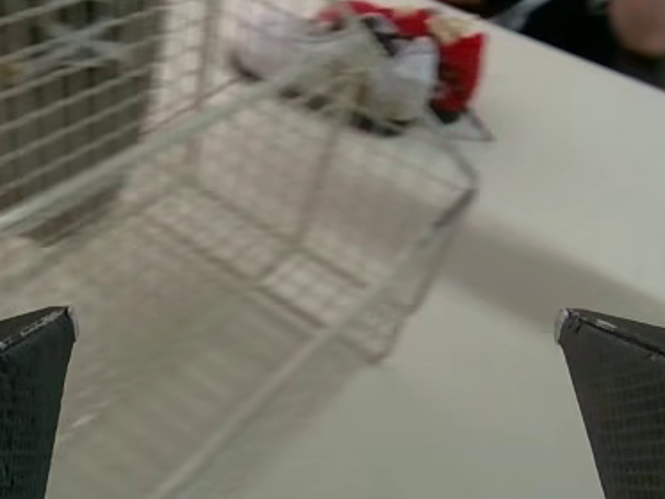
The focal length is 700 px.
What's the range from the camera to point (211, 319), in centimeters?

I'd estimate 34.5 centimeters.

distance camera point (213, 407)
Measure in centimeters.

I'd estimate 30.5 centimeters.

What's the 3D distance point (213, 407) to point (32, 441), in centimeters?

Around 23.3 centimeters, point to point.

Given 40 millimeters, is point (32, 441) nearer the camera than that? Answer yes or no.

No

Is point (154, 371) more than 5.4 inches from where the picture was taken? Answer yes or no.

Yes

